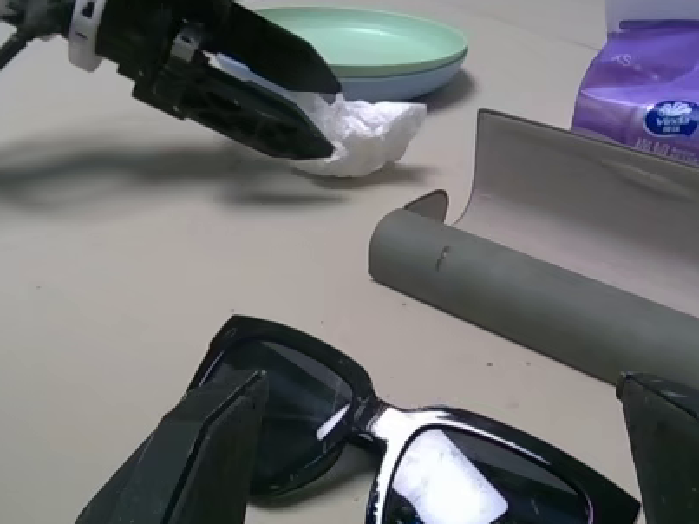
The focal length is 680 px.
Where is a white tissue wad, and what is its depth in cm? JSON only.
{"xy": [370, 134], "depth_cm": 34.4}
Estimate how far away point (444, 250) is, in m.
0.259
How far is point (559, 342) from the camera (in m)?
0.237
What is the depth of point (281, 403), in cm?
19.9
